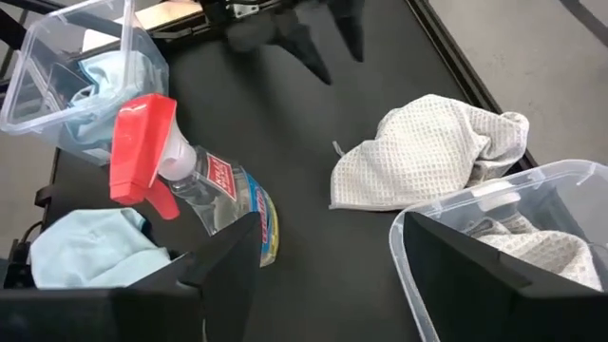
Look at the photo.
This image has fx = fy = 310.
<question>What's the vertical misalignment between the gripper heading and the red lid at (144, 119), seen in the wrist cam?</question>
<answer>In the gripper frame, the vertical correction needed to align with the red lid at (144, 119) is 0.018 m up.</answer>
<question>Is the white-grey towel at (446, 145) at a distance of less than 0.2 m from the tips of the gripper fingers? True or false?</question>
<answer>False</answer>
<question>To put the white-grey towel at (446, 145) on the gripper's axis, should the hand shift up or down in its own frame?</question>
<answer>In the end effector's frame, pointing straight at the white-grey towel at (446, 145) requires the gripper to move down.</answer>
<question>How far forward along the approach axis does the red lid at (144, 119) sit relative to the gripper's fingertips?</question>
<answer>Along where the gripper points, the separation between its tips and the red lid at (144, 119) is 0.106 m.</answer>
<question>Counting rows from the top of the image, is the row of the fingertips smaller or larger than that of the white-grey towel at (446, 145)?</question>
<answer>The row number is larger for the fingertips.</answer>
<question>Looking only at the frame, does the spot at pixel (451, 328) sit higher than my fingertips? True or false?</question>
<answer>False.</answer>
